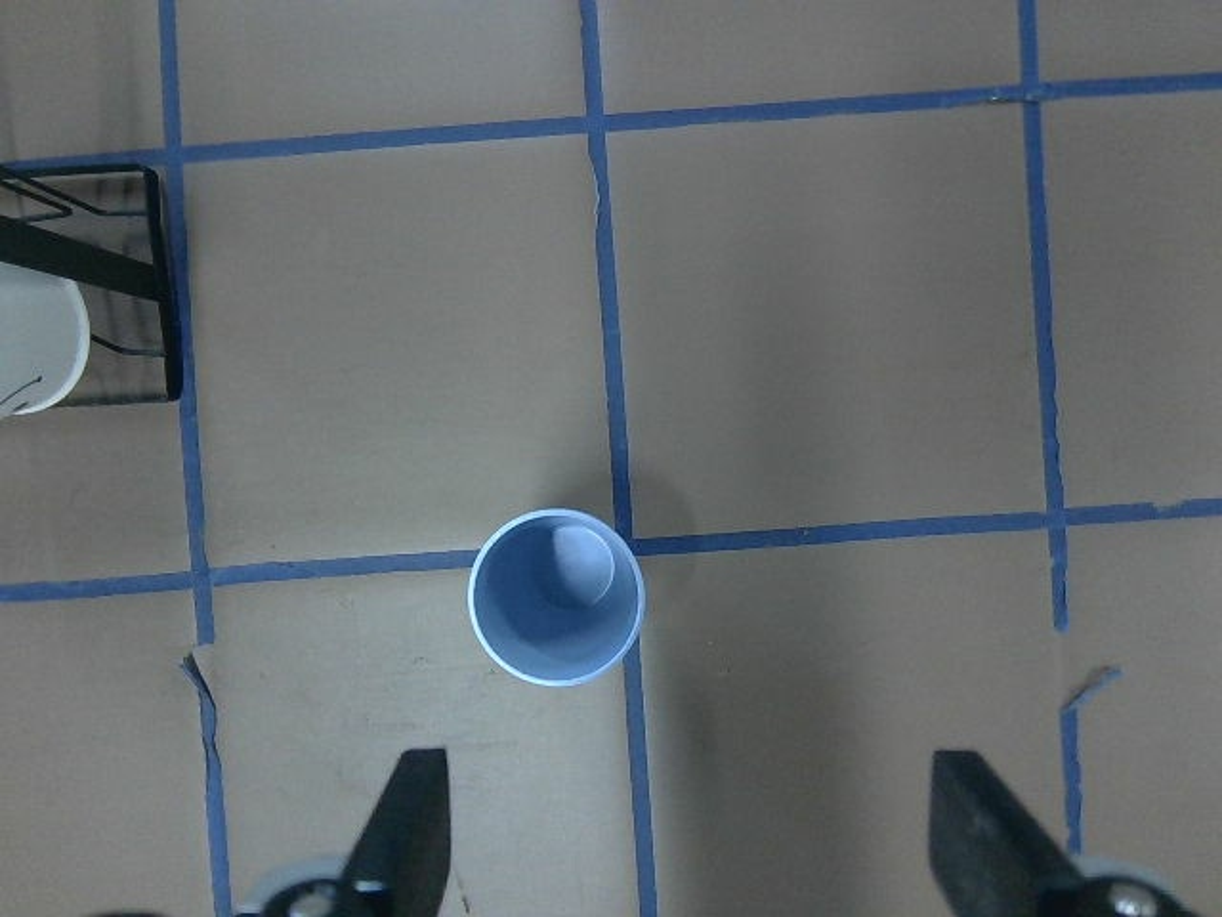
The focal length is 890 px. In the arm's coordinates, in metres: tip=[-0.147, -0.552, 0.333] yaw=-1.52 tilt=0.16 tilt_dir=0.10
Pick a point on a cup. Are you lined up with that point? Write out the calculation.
Cup: pixel (558, 595)
Where the gripper would land: (650, 591)
Error right in the image ≈ -0.052 m
Error up in the image ≈ 0.000 m
Image right, in the arm's axes = (cos(yaw), sin(yaw)) = (cos(-1.52), sin(-1.52)) = (0.051, -0.999)
Image up, in the arm's axes = (-sin(yaw), cos(yaw)) = (0.999, 0.051)
Move = error right × image right + error up × image up = -0.052 × (0.051, -0.999) + 0.000 × (0.999, 0.051) = (-0.003, 0.052) m
Target = tip + move = (-0.147, -0.552) + (-0.003, 0.052) = (-0.150, -0.500) m
Length of the move = √((-0.003)² + 0.052²) = 0.052 m
Lined up (within 0.02 m)? 0.052 ≥ 0.02, so no
